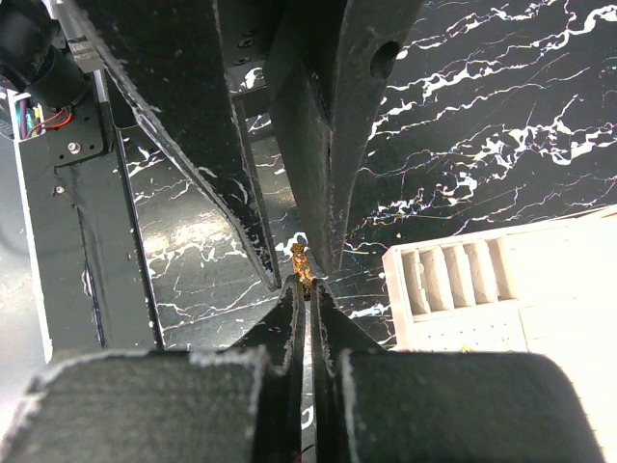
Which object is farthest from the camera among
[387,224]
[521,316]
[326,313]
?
[387,224]

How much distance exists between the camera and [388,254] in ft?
1.217

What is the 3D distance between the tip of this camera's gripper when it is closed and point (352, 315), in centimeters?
27.9

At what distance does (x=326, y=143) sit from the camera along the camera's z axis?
9.5 cm

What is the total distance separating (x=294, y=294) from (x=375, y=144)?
1.187 ft

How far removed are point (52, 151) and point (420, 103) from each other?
0.459m

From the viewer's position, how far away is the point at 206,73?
0.067 m

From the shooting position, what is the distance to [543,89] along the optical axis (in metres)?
0.448

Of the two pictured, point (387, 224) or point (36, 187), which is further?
point (36, 187)

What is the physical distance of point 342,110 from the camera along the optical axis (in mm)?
88

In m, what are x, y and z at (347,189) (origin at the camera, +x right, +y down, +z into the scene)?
(0.010, -0.014, 0.111)

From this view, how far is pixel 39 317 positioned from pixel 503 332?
50.0 centimetres

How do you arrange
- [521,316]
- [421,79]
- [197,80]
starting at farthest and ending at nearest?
1. [421,79]
2. [521,316]
3. [197,80]

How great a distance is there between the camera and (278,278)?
0.425ft

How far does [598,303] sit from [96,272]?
1.694 feet

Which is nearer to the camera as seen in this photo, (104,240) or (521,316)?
(521,316)

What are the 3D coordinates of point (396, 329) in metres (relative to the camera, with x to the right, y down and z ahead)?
(0.090, 0.100, 0.402)

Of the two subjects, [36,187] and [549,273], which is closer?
[549,273]

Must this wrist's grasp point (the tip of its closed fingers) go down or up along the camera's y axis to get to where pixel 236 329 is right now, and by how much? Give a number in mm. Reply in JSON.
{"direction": "down", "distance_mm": 85}

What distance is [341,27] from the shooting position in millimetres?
71

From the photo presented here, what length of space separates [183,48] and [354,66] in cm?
3.6

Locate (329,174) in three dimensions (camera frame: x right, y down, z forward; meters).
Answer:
(0.005, -0.017, 0.103)

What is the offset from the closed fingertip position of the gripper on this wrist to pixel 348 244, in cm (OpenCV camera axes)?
(4.3, -0.9, 28.1)

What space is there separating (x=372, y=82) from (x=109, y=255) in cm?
44.2

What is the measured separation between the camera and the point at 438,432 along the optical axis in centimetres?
3.0

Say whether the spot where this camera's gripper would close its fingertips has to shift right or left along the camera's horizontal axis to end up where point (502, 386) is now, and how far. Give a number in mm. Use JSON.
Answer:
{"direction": "right", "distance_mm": 18}

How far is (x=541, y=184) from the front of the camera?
0.428m
